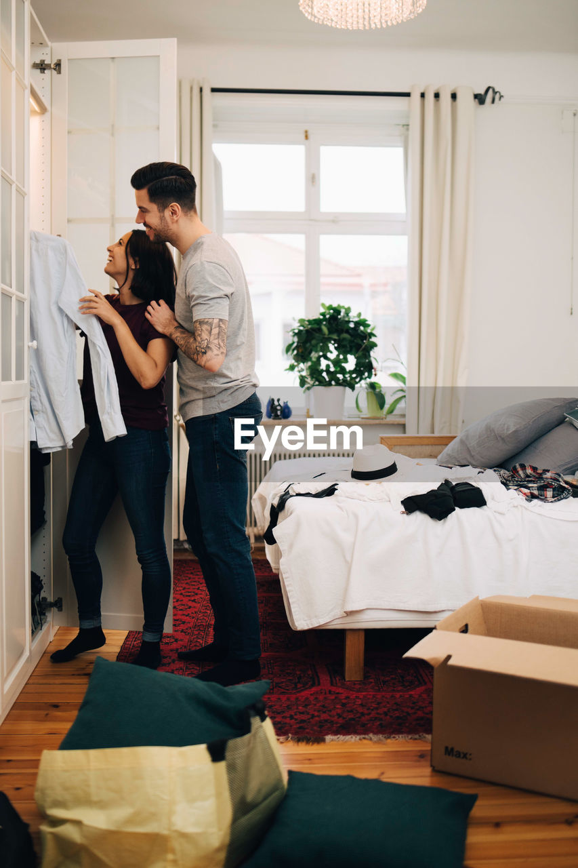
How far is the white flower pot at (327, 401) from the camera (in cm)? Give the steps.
Endpoints: (309, 403), (344, 403)
Actual size ≈ 21.2 cm
Size in the image = 344 - 309 = 35 px
Focal length ≈ 670 px
Distance from the camera = focal length × actual size / size in the image = 670 × 21.2 / 35 = 405.8 cm
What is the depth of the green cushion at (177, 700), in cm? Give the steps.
Endpoints: (81, 703), (250, 728)
Actual size ≈ 32.5 cm
Size in the image = √((250 - 81)² + (728 - 703)²) = 171 px
Distance from the camera = focal length × actual size / size in the image = 670 × 32.5 / 171 = 127.3 cm
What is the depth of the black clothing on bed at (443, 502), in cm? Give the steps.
Endpoints: (405, 513), (480, 488)
Actual size ≈ 24.8 cm
Size in the image = √((480 - 405)² + (513 - 488)²) = 79 px
Distance from the camera = focal length × actual size / size in the image = 670 × 24.8 / 79 = 210.3 cm
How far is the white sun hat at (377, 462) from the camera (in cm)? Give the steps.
Endpoints: (351, 469), (397, 469)
Actual size ≈ 18.3 cm
Size in the image = 397 - 351 = 46 px
Distance from the camera = focal length × actual size / size in the image = 670 × 18.3 / 46 = 266.5 cm
